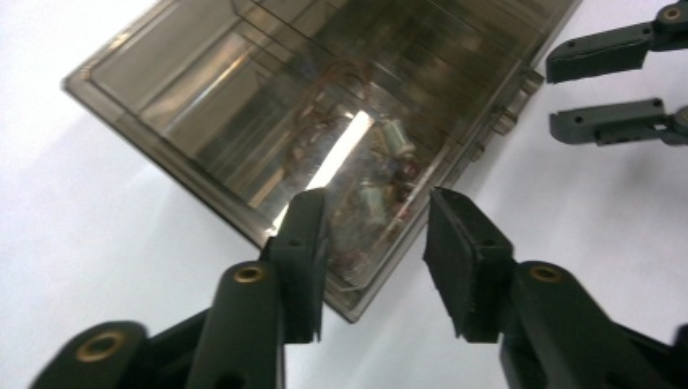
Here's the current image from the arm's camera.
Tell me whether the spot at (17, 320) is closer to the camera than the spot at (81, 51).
yes

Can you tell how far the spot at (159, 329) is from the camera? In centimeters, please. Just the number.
19.8

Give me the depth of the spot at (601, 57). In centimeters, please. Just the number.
16.8

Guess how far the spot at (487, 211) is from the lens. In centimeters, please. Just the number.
23.1

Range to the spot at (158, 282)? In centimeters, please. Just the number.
20.5

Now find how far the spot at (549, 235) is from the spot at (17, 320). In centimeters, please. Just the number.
32.1

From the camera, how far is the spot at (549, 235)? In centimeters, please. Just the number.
23.0

